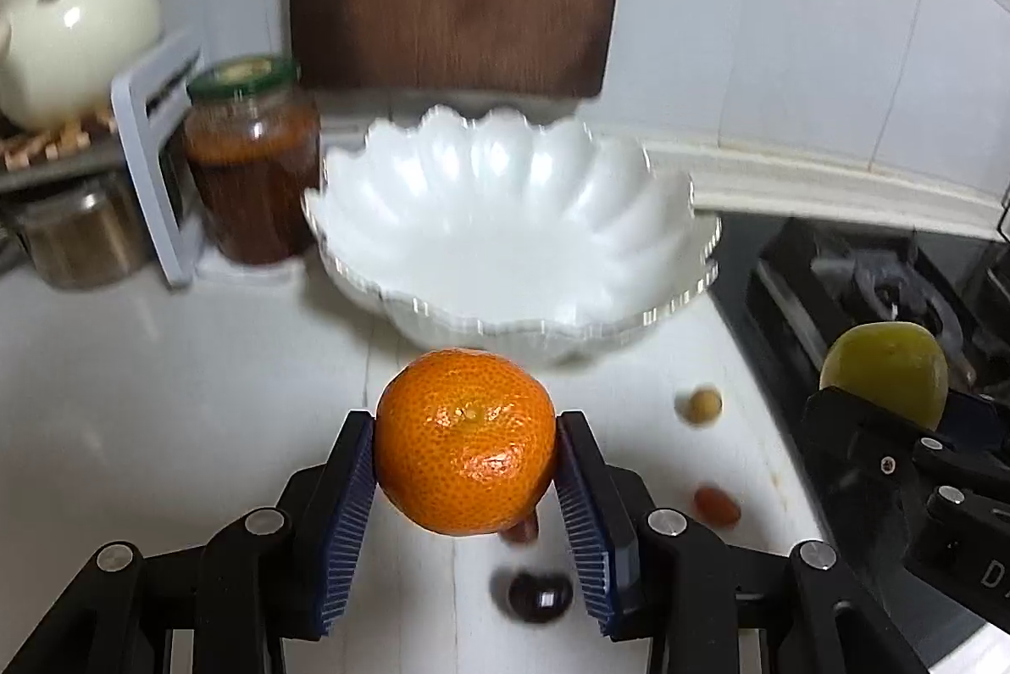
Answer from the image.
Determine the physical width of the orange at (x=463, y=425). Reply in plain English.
Looks like 38 mm.
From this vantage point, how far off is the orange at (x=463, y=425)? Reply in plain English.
Estimated at 104 mm.
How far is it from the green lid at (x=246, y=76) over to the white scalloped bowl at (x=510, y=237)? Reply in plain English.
Around 232 mm.
